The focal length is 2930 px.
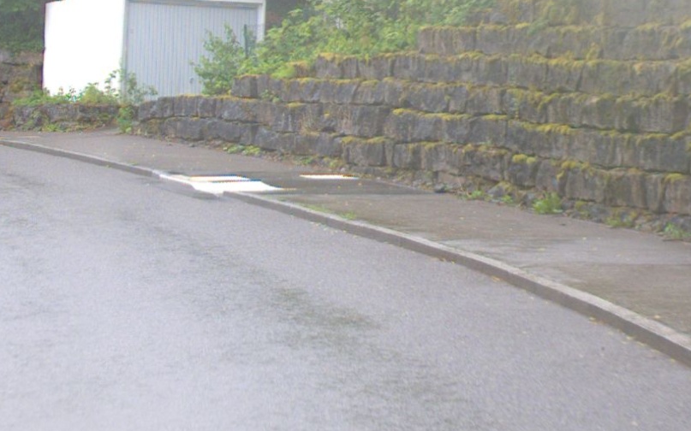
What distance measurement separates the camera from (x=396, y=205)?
31234mm

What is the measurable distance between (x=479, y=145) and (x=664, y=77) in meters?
6.77

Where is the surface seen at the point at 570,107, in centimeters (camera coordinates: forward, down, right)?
(3121, -114, 240)

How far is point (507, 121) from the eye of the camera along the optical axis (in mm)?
33935

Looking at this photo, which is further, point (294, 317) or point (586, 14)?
point (586, 14)

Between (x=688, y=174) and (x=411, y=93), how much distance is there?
11.1 metres

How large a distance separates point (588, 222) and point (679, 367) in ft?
40.8

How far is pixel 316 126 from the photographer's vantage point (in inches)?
1674

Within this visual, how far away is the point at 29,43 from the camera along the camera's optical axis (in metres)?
64.4

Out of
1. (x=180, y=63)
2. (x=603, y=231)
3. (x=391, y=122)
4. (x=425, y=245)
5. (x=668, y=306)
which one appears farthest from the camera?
(x=180, y=63)

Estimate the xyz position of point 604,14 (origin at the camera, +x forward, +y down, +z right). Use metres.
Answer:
(31.54, -2.15, 2.80)

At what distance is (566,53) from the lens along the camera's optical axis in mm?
32469

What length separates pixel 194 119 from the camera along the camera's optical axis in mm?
49307

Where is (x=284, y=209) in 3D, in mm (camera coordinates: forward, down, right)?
(31904, -71, -660)

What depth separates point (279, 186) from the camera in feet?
117

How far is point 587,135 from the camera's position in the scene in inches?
1193

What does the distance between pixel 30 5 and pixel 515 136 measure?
103 ft

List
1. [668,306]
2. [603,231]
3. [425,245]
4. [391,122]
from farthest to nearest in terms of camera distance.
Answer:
[391,122] > [603,231] > [425,245] > [668,306]

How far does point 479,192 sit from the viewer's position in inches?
1328

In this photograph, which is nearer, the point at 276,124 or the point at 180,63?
the point at 276,124

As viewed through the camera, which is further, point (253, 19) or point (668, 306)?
point (253, 19)

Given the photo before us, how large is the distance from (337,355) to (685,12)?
1304 cm

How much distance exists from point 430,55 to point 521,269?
16.0 metres
